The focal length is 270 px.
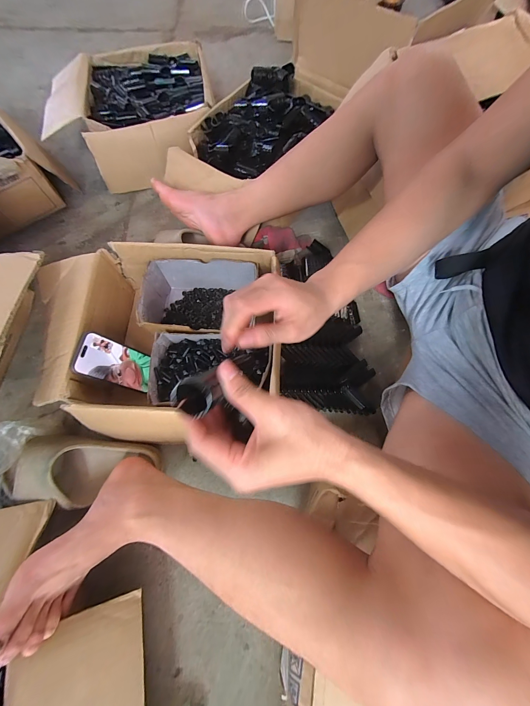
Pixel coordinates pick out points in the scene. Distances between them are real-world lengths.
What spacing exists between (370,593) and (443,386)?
0.918ft

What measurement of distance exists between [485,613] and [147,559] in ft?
1.453

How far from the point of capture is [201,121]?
600 mm

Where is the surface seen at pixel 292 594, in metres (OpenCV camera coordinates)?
(0.027, 0.238, 0.273)

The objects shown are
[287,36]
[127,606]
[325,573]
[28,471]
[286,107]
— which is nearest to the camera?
[325,573]

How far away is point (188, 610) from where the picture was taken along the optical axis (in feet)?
1.379

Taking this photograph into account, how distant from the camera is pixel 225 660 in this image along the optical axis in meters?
0.401

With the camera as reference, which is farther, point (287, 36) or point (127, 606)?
point (287, 36)

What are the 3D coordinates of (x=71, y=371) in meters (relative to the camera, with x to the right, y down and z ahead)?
(-0.295, 0.027, 0.400)

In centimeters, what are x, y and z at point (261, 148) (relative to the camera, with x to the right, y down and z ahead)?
(-0.8, -45.4, 57.1)

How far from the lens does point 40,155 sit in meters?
0.592

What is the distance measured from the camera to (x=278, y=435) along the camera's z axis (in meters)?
0.210

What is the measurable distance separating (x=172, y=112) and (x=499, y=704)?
3.494 feet

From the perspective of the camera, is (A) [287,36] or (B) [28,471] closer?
(B) [28,471]

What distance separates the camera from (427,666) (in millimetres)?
216

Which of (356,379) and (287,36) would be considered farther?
(287,36)

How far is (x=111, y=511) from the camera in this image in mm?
357

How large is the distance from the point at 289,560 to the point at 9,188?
2.909ft

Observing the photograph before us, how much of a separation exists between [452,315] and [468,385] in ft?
0.357

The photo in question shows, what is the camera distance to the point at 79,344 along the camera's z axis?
0.412 m

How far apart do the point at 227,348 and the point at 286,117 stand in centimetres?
60.5

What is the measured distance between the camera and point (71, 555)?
331 mm

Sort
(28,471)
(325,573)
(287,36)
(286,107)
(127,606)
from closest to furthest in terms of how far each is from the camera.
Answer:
(325,573) → (127,606) → (28,471) → (286,107) → (287,36)
